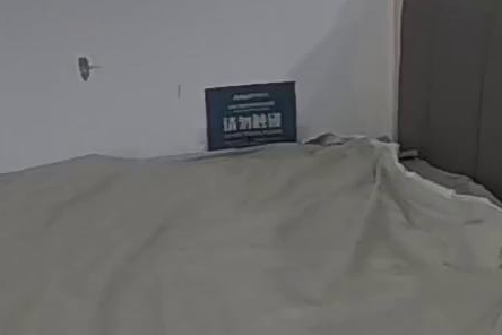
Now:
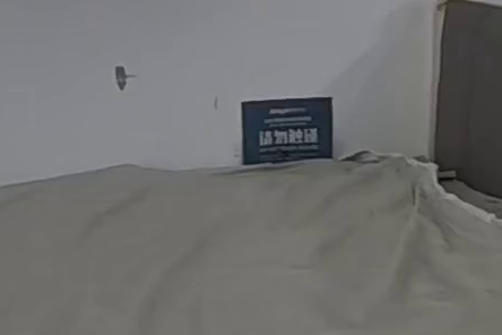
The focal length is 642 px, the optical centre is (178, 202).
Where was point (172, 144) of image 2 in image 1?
[138, 133]
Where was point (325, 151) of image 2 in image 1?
[289, 134]
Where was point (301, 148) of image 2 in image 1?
[265, 133]
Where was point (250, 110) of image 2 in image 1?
[214, 97]
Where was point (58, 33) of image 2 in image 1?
[21, 27]
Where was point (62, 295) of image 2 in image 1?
[27, 283]
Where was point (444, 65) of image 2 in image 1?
[404, 45]
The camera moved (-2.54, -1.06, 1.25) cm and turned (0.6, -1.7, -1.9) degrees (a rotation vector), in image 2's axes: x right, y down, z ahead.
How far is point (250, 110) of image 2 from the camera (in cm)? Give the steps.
Same point in image 1: (214, 97)
Lens distortion: small
Without the rotation = (214, 97) rotated by (-0.6, 1.7, 1.9) degrees = (236, 105)
Shift in x = 236 - 250 = -14 px
Pixels from centre = 236 - 178 = 58 px
Depth = (focal length * move right - pixels from centre * move ahead) / shift = (642 * (-2.54) - 58 * 1.25) / (-14) = (-1630.68 - 72.5) / (-14) = -1703.18 / (-14) = 121.7 cm
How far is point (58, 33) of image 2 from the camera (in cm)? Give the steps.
Same point in image 1: (21, 27)
Lens distortion: too large to triangulate
Estimated depth ~ 112.8 cm
